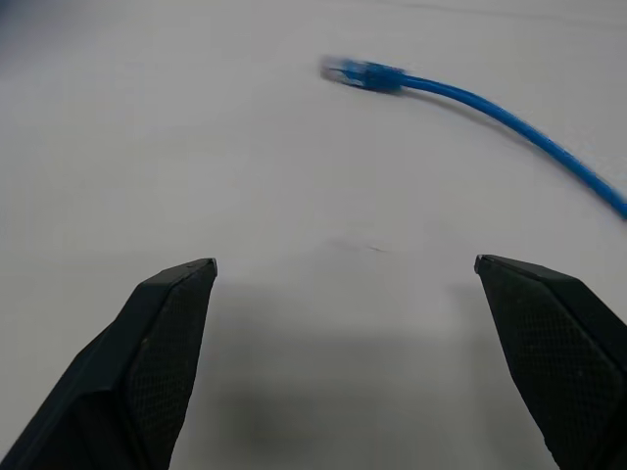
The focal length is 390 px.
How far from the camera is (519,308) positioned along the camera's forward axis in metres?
0.082

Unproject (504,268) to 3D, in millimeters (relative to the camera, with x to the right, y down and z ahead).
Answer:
(46, 8, 91)

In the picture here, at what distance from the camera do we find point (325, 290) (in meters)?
0.126

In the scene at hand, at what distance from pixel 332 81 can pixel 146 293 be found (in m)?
0.143

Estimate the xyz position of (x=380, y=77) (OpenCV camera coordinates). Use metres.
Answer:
(0.032, -0.070, 0.171)

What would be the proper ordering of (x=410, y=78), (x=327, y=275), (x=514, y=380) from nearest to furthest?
(x=514, y=380), (x=327, y=275), (x=410, y=78)

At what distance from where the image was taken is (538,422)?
0.072 meters

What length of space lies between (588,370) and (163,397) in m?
0.071

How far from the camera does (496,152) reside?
0.161 m

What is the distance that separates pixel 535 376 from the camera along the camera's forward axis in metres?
0.074

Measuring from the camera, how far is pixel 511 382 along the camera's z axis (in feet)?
0.333

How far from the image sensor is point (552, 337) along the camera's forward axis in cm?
7.1

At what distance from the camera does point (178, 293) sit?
0.077 metres

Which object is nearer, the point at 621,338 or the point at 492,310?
the point at 621,338

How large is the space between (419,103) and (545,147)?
55 mm

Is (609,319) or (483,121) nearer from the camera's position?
(609,319)

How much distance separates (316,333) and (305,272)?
2.2cm

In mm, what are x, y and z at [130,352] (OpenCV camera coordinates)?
(-28, 18, 60)

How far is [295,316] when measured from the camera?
0.390 ft

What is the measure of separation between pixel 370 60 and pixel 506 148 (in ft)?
0.252

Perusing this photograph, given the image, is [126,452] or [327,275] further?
[327,275]

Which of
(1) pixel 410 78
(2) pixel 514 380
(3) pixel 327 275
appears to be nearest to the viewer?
(2) pixel 514 380

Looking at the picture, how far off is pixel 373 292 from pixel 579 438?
70 mm
